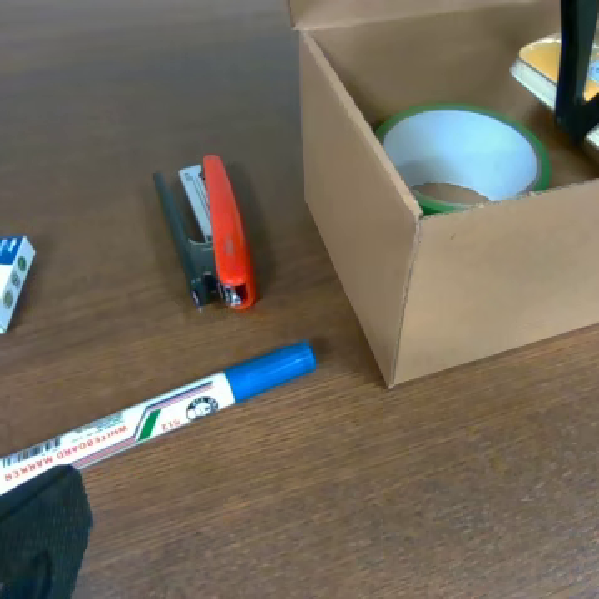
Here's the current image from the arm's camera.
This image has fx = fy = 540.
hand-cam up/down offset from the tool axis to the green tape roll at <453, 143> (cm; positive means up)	+2.2
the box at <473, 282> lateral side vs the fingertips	right
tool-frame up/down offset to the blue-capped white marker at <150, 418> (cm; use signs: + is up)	-6.4
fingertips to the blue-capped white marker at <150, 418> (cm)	14.5
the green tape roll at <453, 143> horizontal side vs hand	right
